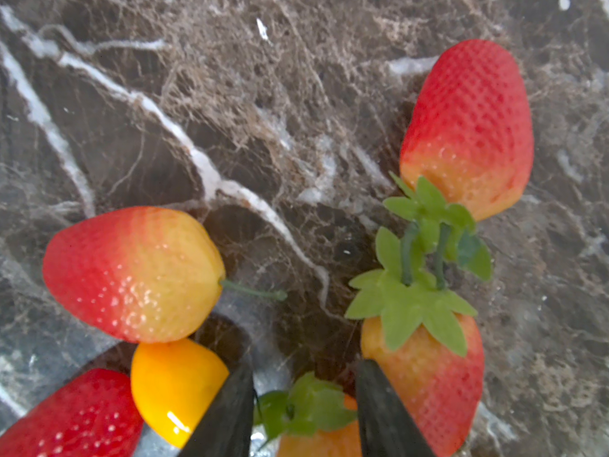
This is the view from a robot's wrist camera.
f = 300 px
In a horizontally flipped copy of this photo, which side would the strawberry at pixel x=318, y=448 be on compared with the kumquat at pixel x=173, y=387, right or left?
Left.

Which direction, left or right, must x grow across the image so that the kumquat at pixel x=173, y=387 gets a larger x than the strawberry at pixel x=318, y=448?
Left.

